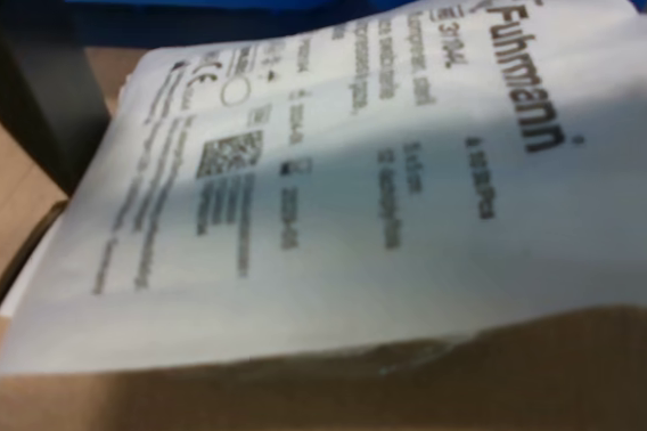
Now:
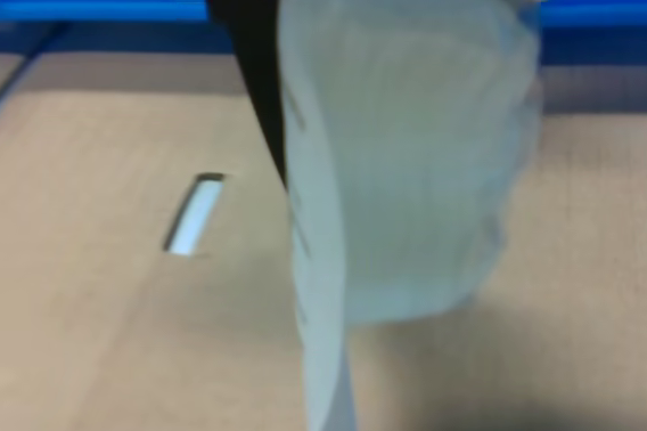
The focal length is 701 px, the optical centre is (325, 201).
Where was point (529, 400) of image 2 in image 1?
out of view
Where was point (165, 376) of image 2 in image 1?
out of view
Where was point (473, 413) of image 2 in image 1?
out of view
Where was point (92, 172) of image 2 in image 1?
out of view
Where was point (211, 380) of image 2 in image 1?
out of view
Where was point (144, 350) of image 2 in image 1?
out of view
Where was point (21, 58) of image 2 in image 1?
out of view
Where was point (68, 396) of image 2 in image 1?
out of view
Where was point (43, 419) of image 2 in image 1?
out of view
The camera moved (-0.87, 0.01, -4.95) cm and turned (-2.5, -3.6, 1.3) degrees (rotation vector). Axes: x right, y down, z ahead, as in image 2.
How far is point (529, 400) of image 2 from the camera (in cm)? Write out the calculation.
In image 1: out of view, so can't triangulate
Estimated depth ≈ 13.1 cm
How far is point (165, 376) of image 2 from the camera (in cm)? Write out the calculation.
In image 1: out of view, so can't triangulate
Estimated depth ≈ 14.6 cm
